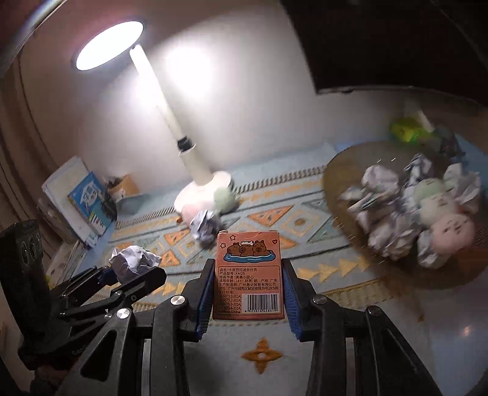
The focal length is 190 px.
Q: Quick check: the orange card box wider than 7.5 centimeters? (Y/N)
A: N.
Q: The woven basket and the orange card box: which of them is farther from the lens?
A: woven basket
